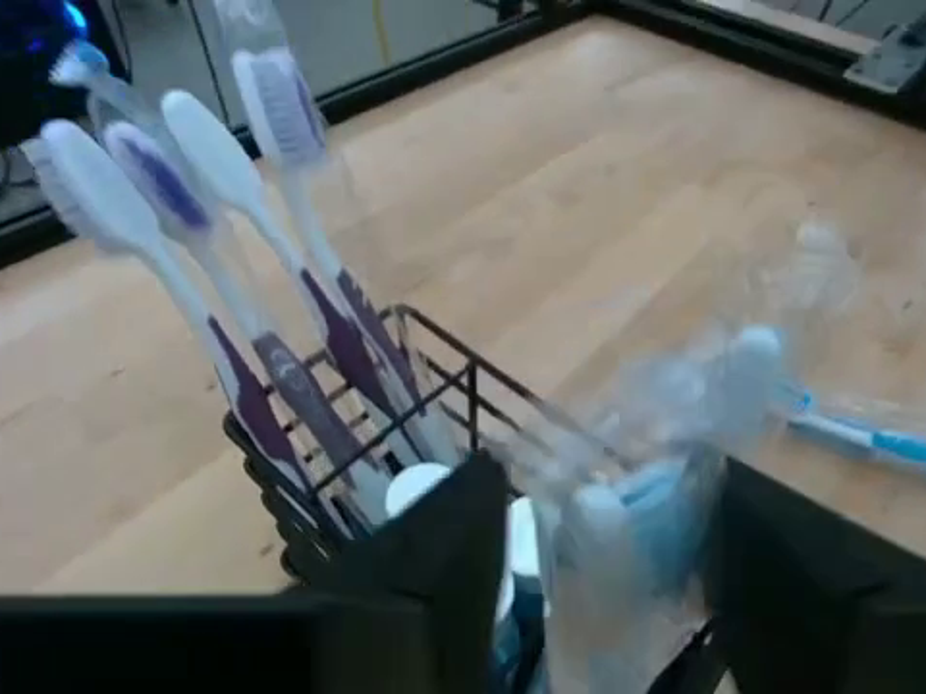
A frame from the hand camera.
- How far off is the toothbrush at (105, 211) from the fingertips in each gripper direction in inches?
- left by 4.2 inches, up by 1.5 inches and forward by 1.8 inches
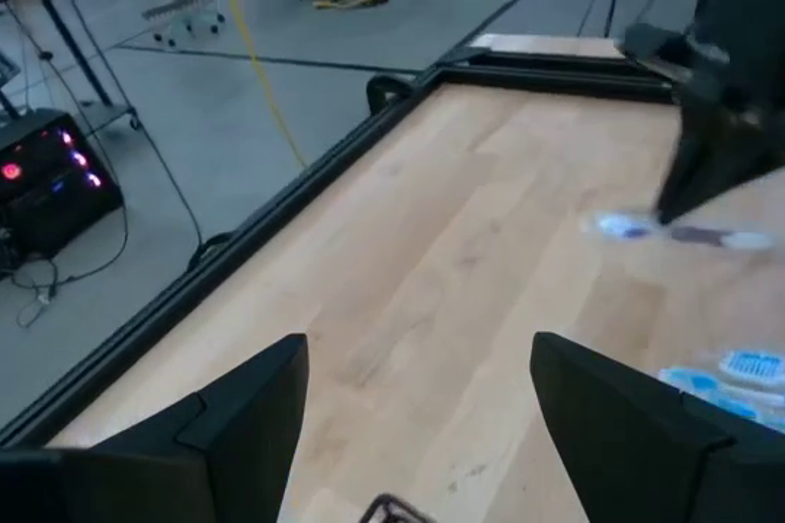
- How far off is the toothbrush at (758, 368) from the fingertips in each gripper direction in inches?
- right by 9.1 inches, down by 4.1 inches and forward by 6.2 inches
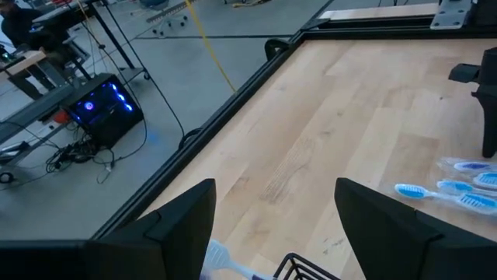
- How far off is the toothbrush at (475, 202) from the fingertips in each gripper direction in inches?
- right by 9.0 inches, down by 3.8 inches and forward by 5.2 inches
